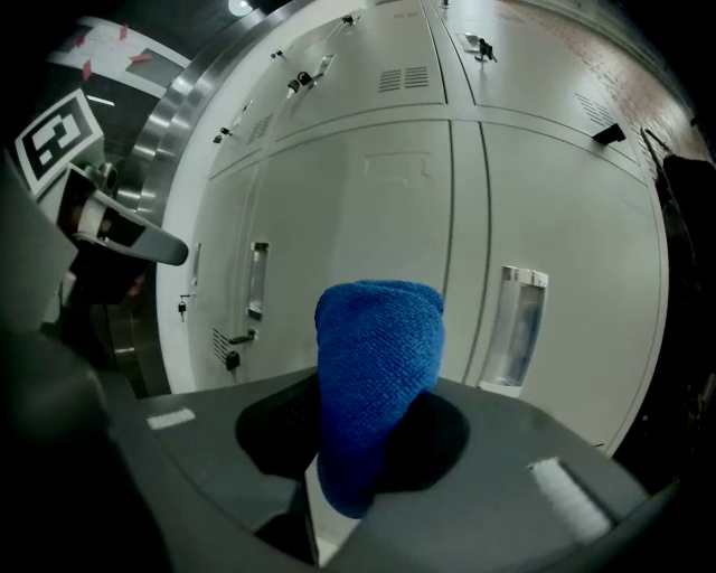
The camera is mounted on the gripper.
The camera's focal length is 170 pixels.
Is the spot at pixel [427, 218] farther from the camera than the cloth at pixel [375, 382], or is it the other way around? the spot at pixel [427, 218]
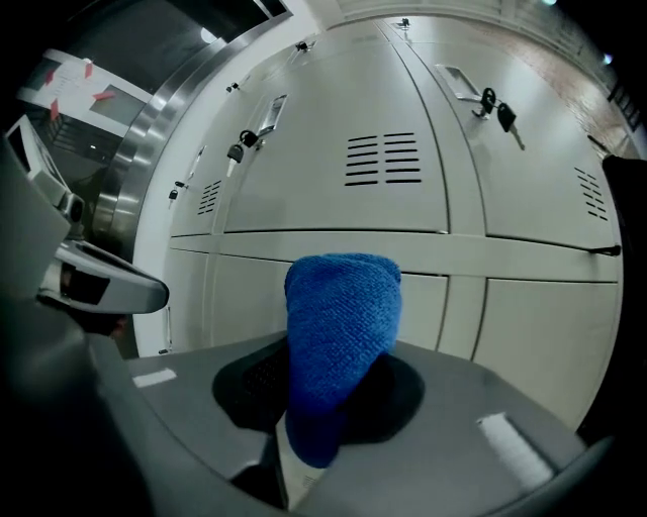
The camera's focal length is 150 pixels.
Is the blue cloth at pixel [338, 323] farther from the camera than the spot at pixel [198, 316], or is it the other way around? the spot at pixel [198, 316]
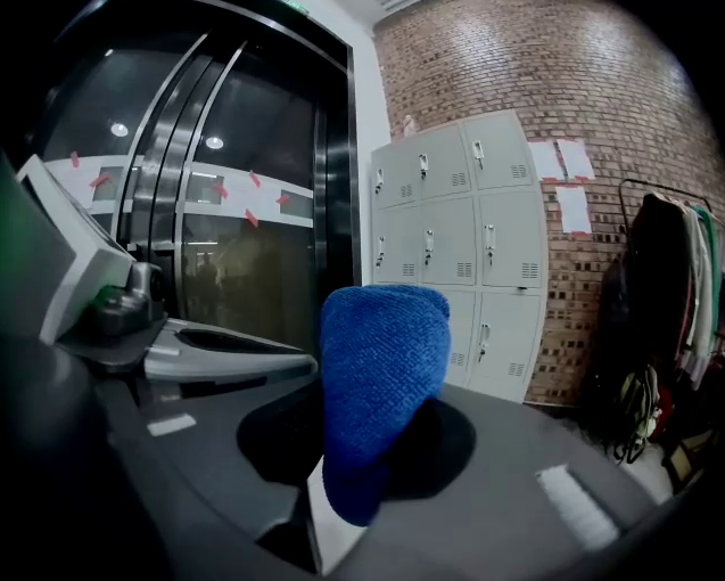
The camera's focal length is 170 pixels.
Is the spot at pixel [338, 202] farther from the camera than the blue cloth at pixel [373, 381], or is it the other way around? the spot at pixel [338, 202]
